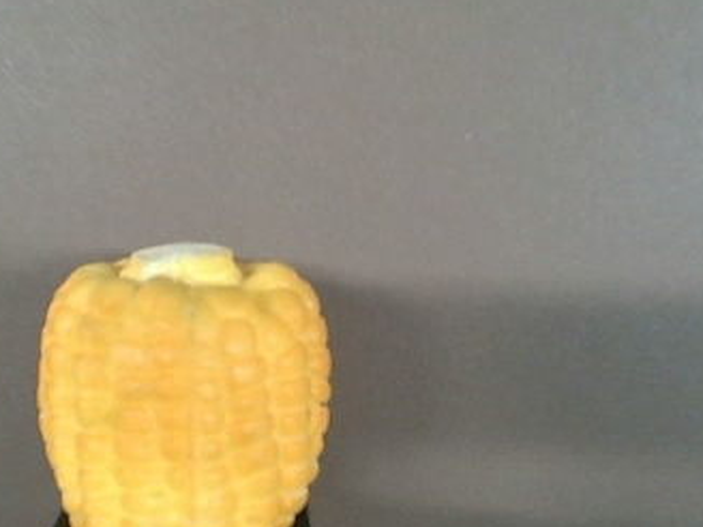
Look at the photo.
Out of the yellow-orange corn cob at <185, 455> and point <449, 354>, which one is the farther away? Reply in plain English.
Between point <449, 354> and the yellow-orange corn cob at <185, 455>, the one that lies farther from the camera is point <449, 354>.
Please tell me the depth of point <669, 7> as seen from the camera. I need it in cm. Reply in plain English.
The depth of point <669, 7> is 17.6 cm.
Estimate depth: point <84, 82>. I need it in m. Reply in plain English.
The depth of point <84, 82> is 0.164 m.
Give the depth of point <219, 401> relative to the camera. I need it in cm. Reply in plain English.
In camera coordinates, point <219, 401> has a depth of 12.7 cm.
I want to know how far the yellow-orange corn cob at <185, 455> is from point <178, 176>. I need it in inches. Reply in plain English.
The actual distance between the yellow-orange corn cob at <185, 455> and point <178, 176> is close to 2.5 in.
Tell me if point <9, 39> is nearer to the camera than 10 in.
Yes
